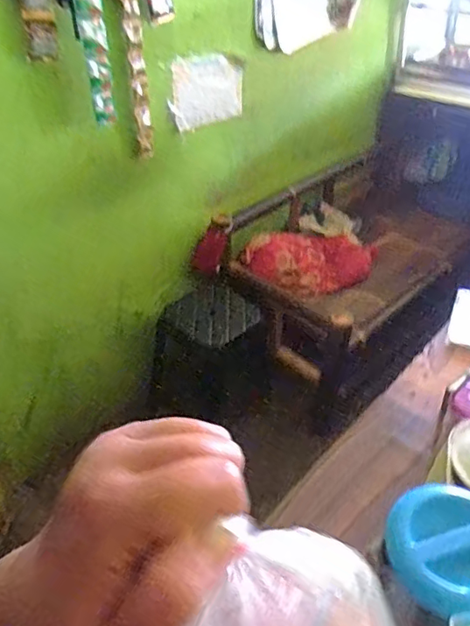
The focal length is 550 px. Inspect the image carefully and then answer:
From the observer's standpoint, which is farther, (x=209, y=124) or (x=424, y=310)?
(x=424, y=310)

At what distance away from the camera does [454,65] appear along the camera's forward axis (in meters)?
2.367

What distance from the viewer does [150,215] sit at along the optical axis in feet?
5.824

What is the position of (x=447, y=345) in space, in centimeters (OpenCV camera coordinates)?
(41.1, 6.2, 106.2)

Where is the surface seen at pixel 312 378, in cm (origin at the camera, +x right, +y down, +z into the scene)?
(26.2, 22.0, 188.6)

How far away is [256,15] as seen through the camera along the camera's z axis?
1.704m

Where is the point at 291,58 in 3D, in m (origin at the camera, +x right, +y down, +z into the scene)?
(0.199, -0.892, 1.869)

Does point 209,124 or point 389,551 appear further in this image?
point 209,124

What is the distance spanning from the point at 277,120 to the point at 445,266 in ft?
2.728

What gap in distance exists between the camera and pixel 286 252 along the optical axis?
80.54 inches

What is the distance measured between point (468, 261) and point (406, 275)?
9.89 inches

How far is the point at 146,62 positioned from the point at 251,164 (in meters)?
0.594

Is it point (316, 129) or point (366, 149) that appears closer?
point (316, 129)

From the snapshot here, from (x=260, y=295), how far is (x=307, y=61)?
0.877 m

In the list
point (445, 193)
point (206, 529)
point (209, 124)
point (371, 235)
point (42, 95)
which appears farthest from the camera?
point (445, 193)

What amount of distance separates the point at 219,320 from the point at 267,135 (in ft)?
2.335

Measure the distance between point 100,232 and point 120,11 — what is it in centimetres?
62.5

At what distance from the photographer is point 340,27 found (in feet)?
6.446

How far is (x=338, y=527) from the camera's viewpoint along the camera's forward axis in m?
0.799

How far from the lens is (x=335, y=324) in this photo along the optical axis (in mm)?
1727

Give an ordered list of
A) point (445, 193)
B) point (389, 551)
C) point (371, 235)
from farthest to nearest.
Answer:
point (445, 193) → point (371, 235) → point (389, 551)

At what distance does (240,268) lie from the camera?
1.936 meters

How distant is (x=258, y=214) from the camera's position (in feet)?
6.800
